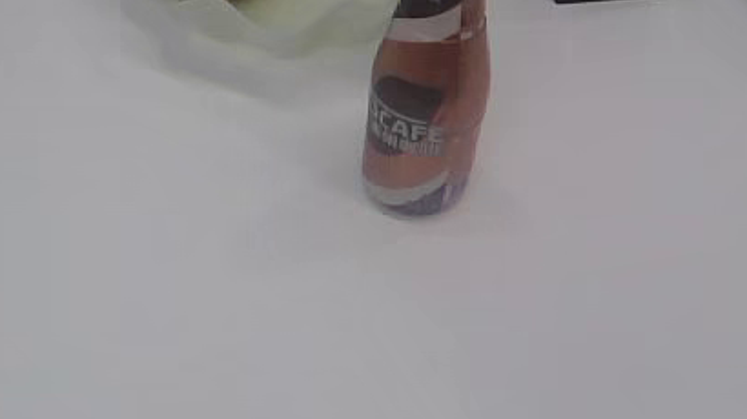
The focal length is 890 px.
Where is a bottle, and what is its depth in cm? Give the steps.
Pixel: (432, 66)
Edge pixels: (383, 40), (486, 52)
Span in the image = sqrt((486 - 383)^2 + (52 - 40)^2) = 104 px
Physical span: about 4.4 cm
Depth = focal length * physical span / span in the image = 890 * 4.4 / 104 = 37.7 cm
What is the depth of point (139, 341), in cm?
38.7
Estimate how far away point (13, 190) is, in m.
0.44
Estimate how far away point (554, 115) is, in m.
0.50
